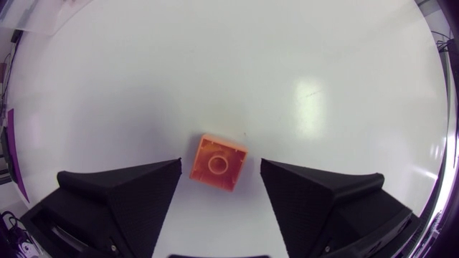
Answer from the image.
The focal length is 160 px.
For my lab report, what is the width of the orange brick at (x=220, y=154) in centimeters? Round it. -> 3
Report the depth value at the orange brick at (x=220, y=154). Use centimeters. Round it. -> 11
